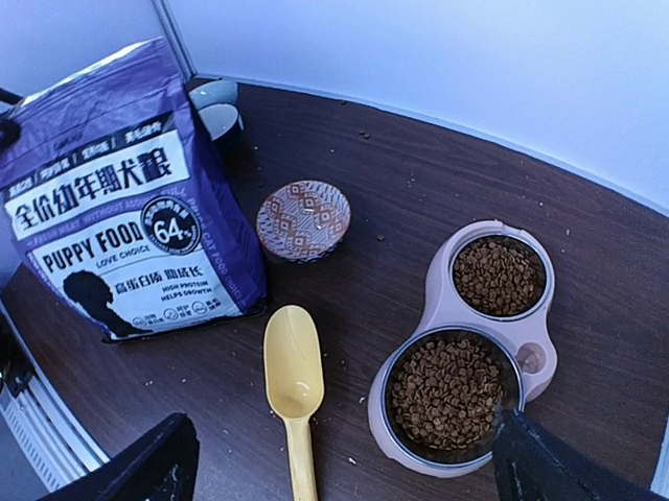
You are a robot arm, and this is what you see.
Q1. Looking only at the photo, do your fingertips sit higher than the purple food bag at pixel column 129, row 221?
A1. No.

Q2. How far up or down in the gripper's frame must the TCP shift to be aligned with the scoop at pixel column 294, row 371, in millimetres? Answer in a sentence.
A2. The gripper should go 167 mm down.

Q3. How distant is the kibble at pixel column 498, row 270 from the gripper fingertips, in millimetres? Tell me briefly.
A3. About 332 mm from the kibble at pixel column 498, row 270.

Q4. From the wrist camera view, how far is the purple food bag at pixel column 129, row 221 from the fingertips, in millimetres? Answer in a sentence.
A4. I estimate 289 mm.

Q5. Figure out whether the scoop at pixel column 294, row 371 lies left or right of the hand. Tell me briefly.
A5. Left, judging by the image.

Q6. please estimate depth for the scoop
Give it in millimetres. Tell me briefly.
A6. 347 mm from the camera.

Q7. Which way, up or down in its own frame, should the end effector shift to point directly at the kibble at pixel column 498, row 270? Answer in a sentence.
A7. Shift down.

